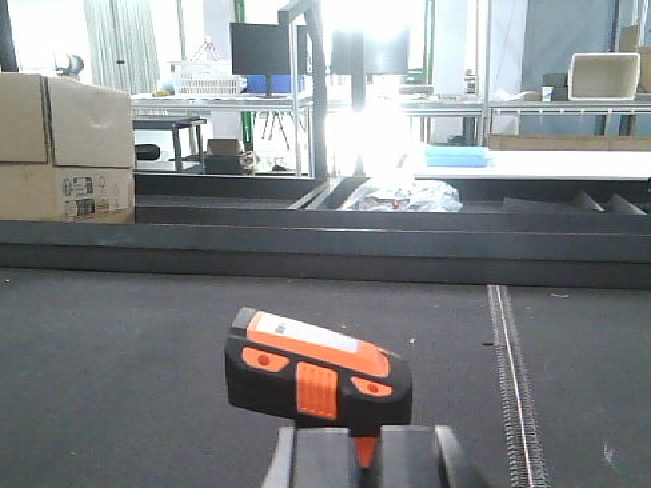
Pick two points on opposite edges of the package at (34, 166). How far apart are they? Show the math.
Physical span ≈ 21.6 cm
Opposite edges: (33, 218), (36, 74)
Span in the image = √((36 - 33)² + (218 - 74)²) = 144 px
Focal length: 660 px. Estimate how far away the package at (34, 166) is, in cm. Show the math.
Distance from the camera = focal length × physical span / span in the image = 660 × 21.6 / 144 = 99.0 cm
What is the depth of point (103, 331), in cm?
80.4
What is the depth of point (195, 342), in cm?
77.2
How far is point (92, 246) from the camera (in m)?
1.010
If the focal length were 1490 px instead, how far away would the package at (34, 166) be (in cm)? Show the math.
Distance from the camera = focal length × physical span / span in the image = 1490 × 21.6 / 144 = 223.5 cm
